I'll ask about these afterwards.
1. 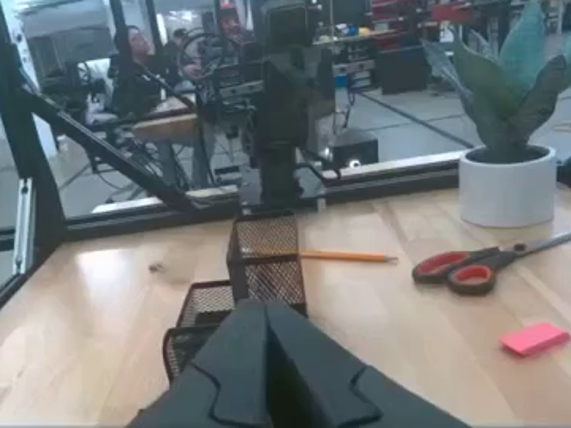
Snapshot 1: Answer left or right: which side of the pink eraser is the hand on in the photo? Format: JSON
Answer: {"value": "left"}
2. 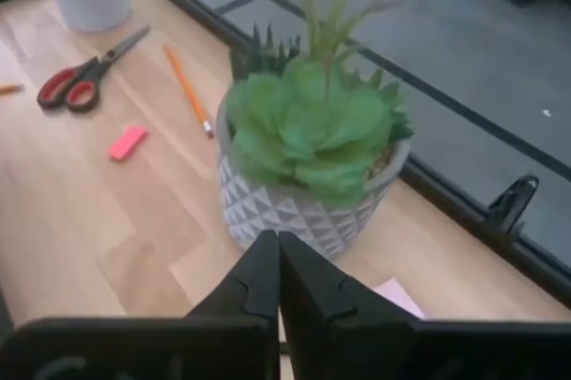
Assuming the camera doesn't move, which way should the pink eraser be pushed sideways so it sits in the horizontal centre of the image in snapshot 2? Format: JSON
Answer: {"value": "right"}
